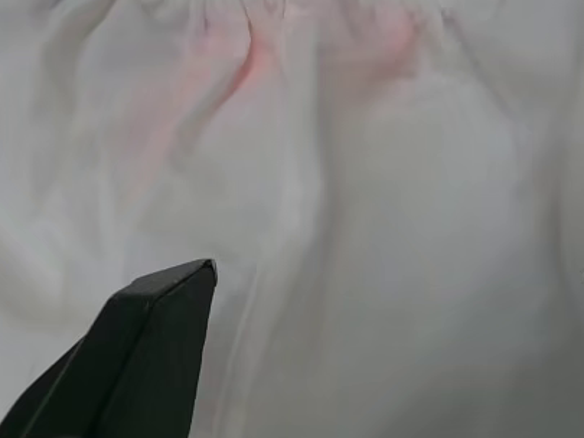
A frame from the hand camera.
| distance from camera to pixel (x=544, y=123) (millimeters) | 146 |
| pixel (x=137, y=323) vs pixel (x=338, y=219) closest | pixel (x=137, y=323) |
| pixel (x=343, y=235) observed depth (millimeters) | 146 |
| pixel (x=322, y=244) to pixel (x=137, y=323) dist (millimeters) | 76 |
